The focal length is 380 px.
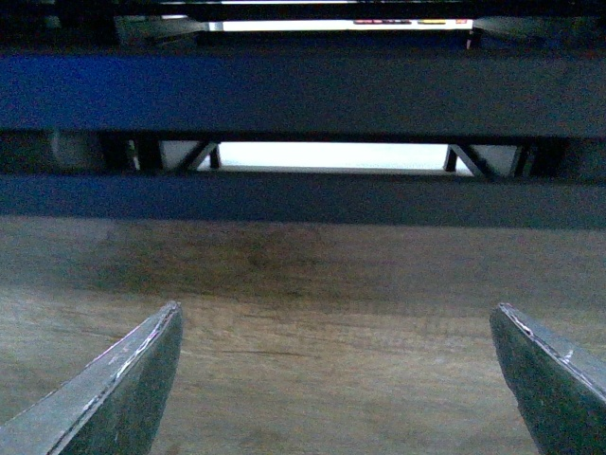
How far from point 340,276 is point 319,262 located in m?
0.017

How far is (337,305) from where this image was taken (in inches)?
10.12

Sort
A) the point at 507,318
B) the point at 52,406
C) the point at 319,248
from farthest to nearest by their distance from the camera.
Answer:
the point at 319,248 → the point at 507,318 → the point at 52,406

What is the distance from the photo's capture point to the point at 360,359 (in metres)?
0.281

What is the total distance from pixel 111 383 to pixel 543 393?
0.088m

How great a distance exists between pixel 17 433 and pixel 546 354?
98mm

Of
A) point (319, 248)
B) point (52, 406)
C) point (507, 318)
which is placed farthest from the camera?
point (319, 248)

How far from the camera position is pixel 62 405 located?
0.063m

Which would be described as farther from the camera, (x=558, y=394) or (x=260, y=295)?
(x=260, y=295)

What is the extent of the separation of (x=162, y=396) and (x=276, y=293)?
0.550ft

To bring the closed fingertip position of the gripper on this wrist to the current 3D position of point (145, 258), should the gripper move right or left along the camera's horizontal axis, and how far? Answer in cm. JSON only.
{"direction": "left", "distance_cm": 11.2}

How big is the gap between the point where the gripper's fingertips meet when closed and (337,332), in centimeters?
17.6

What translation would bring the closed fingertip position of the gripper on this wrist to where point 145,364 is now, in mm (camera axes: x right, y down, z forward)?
(-41, 5, -21)

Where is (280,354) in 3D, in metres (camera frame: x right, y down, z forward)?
(-0.017, 0.092, 0.285)

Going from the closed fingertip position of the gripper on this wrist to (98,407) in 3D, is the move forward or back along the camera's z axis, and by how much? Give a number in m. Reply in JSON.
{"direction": "back", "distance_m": 0.035}

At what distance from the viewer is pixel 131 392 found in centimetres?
7.5

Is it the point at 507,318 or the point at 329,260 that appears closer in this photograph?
the point at 507,318

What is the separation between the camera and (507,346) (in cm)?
9.2

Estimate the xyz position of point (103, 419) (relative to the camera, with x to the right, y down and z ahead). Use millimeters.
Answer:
(-36, 34, 67)

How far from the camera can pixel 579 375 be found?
0.234 ft

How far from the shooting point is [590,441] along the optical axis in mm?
70

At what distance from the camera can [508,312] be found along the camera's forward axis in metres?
0.093

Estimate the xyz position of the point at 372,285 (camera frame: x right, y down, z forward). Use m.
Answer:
(0.045, 0.035, 0.247)

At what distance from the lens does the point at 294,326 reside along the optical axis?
26.9 centimetres

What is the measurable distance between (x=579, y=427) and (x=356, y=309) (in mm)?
187

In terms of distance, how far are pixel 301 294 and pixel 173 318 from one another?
165mm

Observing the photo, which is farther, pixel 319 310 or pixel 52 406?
pixel 319 310
